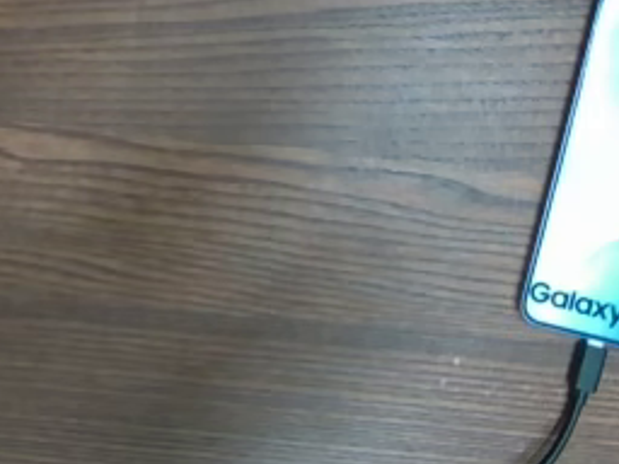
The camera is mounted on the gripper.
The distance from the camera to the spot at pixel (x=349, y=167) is 13.3 in.
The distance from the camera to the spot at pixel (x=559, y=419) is 13.7 in.
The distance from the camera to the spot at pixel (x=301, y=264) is 13.4 in.
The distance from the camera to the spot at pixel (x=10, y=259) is 13.3 in.
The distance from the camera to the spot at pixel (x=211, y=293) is 13.4 in.
